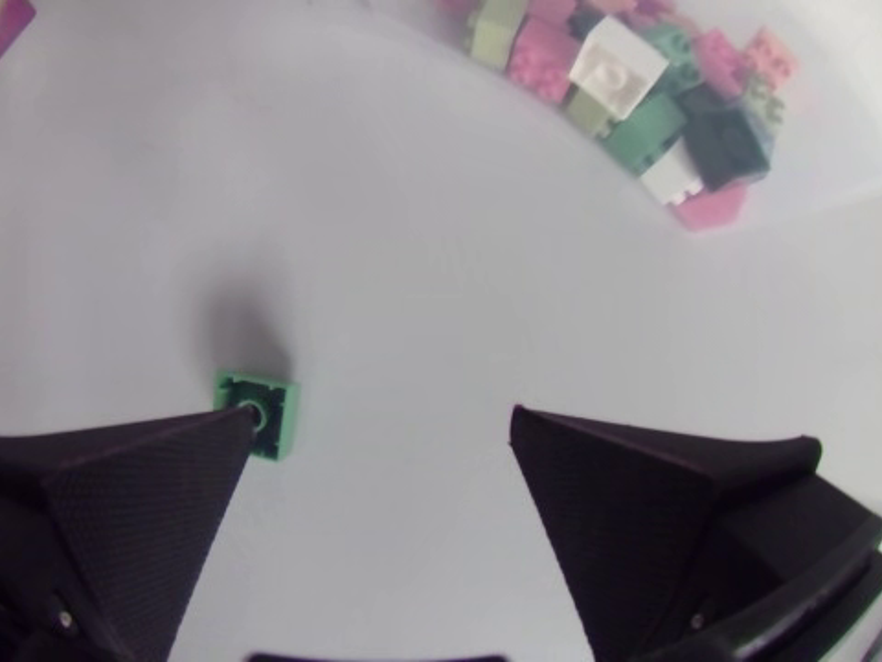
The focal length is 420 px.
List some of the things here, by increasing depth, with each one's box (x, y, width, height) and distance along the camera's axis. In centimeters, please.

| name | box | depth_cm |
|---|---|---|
| white toy brick | [570, 17, 99, 103] | 12.7 |
| white toy brick | [641, 140, 63, 64] | 15.3 |
| pink toy brick | [673, 184, 75, 48] | 15.5 |
| pink toy brick | [507, 17, 74, 86] | 15.5 |
| green toy brick | [601, 94, 86, 83] | 15.5 |
| green toy brick | [215, 371, 85, 91] | 15.8 |
| green toy brick | [467, 0, 60, 72] | 16.0 |
| green toy brick | [564, 86, 52, 52] | 16.7 |

